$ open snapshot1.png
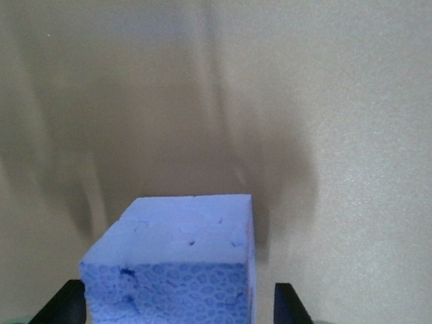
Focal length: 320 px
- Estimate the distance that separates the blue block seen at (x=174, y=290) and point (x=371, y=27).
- Around 12.2 cm.
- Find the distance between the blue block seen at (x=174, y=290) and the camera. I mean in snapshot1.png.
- Estimated at 10.5 cm.
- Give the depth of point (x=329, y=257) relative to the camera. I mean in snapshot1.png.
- The depth is 16.0 cm.
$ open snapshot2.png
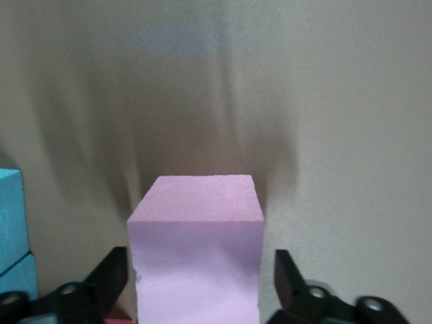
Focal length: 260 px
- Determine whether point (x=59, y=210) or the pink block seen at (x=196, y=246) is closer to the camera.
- The closer one is the pink block seen at (x=196, y=246).
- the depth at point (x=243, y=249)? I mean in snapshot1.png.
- Looks like 10.9 cm.
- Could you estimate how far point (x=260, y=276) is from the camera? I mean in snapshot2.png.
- About 18.7 cm.
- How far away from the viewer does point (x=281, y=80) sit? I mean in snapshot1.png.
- It's about 13.8 cm away.
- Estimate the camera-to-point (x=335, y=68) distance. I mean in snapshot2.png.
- Depth: 14.8 cm.
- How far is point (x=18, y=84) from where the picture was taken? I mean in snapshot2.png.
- Roughly 15.4 cm.
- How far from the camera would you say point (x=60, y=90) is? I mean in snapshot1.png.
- Estimated at 15.2 cm.
